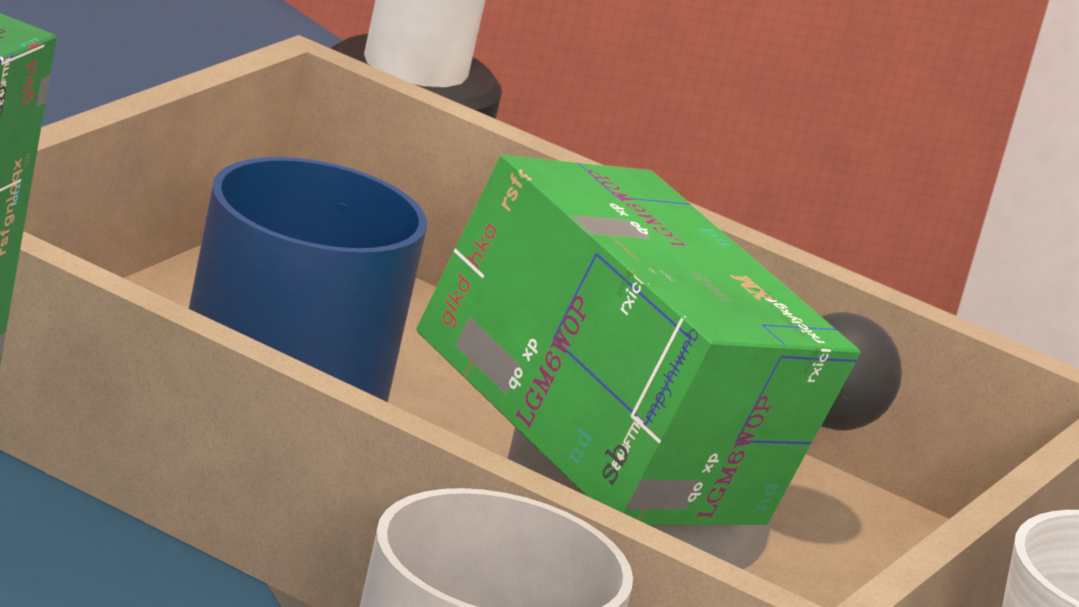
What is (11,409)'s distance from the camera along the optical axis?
48.30 inches

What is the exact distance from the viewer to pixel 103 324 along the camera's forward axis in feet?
3.926

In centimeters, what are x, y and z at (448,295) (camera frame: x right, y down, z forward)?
(-3.1, -0.3, 121.1)

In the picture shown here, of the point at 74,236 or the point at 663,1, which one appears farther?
the point at 663,1

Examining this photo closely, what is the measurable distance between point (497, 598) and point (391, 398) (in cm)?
22.6

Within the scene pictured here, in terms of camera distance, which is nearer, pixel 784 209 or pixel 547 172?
pixel 547 172

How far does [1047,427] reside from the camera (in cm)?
130.9

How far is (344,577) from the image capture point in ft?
3.851

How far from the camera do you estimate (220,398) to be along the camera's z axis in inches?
46.46

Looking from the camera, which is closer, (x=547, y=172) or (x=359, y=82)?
(x=547, y=172)

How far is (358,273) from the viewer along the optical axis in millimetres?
1228

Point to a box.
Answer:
(635, 343)

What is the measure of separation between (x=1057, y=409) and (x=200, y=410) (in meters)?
0.325

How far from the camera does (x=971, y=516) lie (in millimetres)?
1179

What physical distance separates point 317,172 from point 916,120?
2.436 metres

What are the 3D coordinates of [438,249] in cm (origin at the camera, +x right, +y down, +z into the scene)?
(-4.0, -2.2, 142.3)

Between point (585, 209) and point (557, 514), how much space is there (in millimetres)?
129

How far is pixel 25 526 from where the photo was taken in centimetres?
119.1
